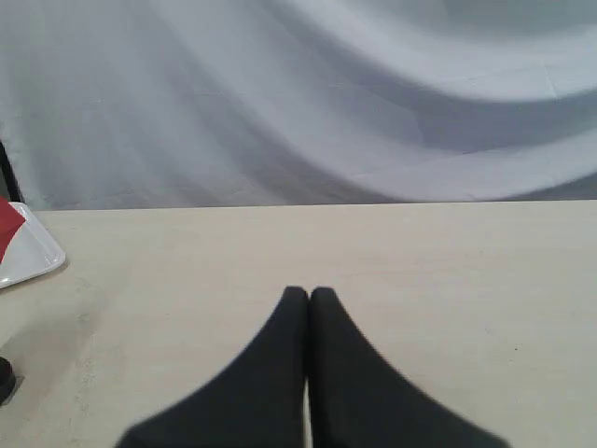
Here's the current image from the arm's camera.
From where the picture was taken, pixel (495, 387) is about 14.6 in away.
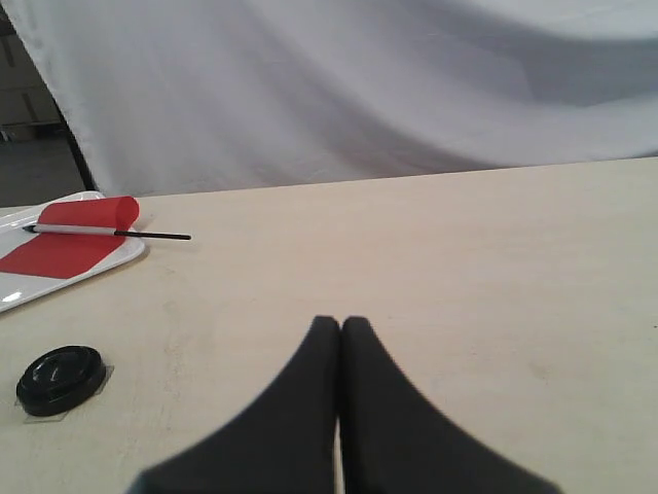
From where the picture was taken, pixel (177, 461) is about 2.5 in away.
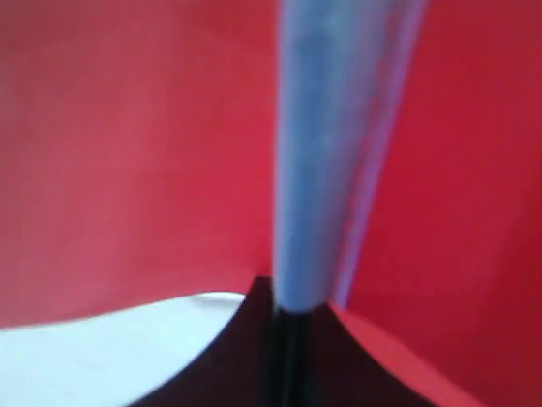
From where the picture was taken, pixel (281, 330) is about 3.8 in away.
